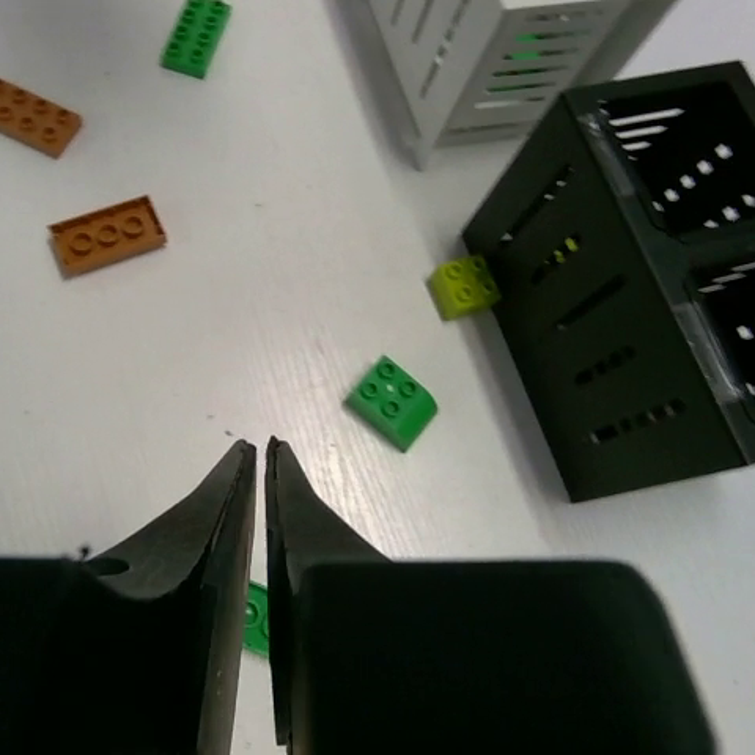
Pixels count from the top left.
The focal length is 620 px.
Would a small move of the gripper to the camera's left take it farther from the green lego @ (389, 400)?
yes

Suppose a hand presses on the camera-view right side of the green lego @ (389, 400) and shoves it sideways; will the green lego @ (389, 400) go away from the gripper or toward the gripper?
toward the gripper

